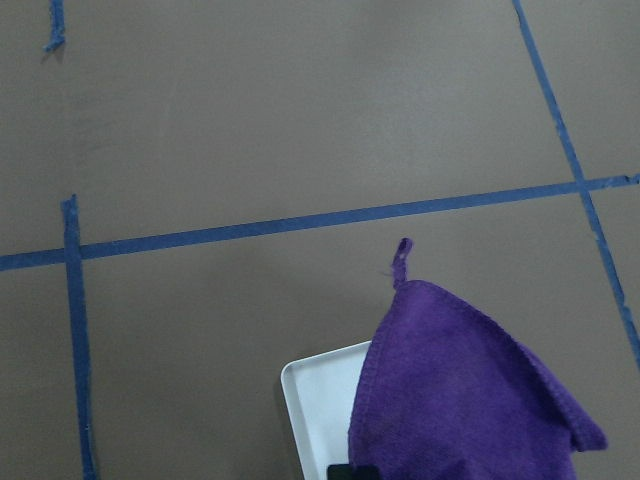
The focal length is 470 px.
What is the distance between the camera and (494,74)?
1.350 feet

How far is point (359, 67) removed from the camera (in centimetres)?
38.9

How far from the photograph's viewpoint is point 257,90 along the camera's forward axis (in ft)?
1.207

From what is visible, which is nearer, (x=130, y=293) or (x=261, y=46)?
(x=130, y=293)

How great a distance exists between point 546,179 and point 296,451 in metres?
0.294

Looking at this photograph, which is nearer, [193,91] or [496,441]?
[496,441]

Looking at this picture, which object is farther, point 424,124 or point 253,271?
point 424,124

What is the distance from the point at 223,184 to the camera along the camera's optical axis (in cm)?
34.3

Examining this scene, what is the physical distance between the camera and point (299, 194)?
0.352 metres

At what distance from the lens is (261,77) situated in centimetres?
37.1

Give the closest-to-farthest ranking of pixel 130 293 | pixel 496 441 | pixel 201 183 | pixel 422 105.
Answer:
pixel 496 441
pixel 130 293
pixel 201 183
pixel 422 105

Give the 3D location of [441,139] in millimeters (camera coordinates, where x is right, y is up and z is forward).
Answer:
(100, 86, 385)

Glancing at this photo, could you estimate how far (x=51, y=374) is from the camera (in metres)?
0.292

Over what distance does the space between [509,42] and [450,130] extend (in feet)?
0.379

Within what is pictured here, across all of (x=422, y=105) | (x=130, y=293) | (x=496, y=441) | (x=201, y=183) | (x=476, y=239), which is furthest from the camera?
(x=422, y=105)

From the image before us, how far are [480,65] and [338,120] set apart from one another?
145 millimetres

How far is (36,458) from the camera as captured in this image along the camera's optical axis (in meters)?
0.280

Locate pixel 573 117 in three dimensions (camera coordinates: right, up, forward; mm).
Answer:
(226, 112, 414)

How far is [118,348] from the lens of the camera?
30.3 centimetres

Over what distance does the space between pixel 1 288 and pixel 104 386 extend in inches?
3.66

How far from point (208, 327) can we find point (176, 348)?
24 millimetres

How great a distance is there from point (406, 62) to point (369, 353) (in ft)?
0.904

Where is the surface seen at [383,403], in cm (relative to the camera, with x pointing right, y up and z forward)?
(2.8, -7.2, 20.9)
